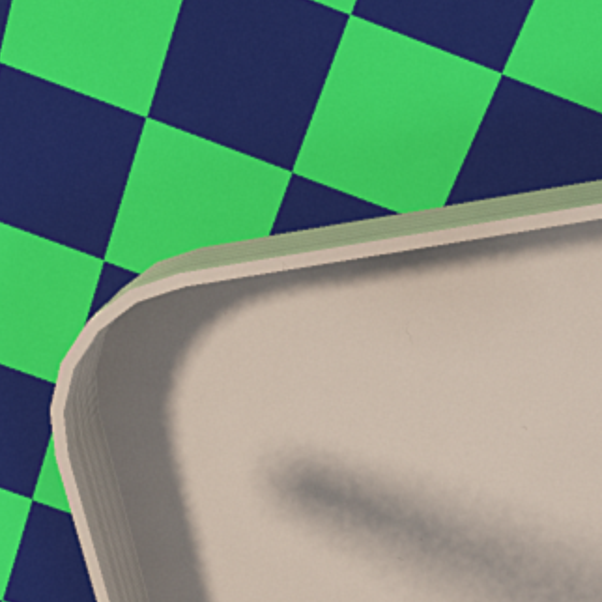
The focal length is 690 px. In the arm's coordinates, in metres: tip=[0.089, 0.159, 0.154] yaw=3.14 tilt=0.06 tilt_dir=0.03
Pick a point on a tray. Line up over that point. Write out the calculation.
Tray: at (423, 447)
Going straight down, the gripper lands at: (360, 406)
Offset right in the image ≈ 0.014 m
Offset up in the image ≈ -0.008 m
Image right, in the arm's axes = (cos(yaw), sin(yaw)) = (cos(3.14), sin(3.14)) = (-1.000, 0.002)
Image up, in the arm's axes = (-sin(yaw), cos(yaw)) = (-0.002, -1.000)
Move = offset right · image right + offset up · image up = 0.014 · (-1.000, 0.002) + (-0.008) · (-0.002, -1.000) = (-0.014, 0.008) m
New position = tip + move = (0.089, 0.159) + (-0.014, 0.008) = (0.075, 0.167) m
Distance to move = √((-0.014)² + 0.008²) = 0.016 m
Lined up to begin with (within 0.02 m)? 0.016 < 0.02, so yes
